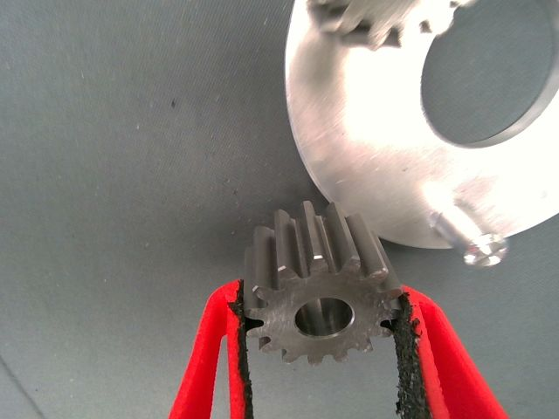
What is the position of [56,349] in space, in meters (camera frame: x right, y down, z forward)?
(-0.111, 0.066, 0.162)

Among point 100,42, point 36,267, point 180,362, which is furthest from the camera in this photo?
point 180,362

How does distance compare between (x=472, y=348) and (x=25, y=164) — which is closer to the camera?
(x=25, y=164)

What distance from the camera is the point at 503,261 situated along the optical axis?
0.156m

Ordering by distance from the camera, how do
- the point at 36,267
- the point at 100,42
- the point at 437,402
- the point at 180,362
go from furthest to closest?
1. the point at 180,362
2. the point at 36,267
3. the point at 100,42
4. the point at 437,402

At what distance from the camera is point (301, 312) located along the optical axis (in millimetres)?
94

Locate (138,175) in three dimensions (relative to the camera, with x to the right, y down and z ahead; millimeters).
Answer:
(-54, -14, 124)

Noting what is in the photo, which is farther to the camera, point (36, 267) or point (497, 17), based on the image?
point (36, 267)

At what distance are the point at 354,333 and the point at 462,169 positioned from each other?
7.5 cm

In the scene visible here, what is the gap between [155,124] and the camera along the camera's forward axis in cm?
11.6

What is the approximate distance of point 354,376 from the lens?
0.187 m

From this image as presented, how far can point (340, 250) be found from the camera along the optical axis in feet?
0.269

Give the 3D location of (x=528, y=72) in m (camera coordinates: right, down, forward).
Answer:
(0.085, -0.049, 0.117)

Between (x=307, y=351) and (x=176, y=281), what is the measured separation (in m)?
0.077

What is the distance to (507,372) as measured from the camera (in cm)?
19.6

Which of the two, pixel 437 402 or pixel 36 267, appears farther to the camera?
pixel 36 267

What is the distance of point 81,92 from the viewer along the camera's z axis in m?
0.110

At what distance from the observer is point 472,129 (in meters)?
0.125

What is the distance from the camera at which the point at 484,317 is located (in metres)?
0.173

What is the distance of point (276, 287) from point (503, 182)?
10.2cm

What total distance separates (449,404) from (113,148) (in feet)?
0.406

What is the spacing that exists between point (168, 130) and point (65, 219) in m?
0.056
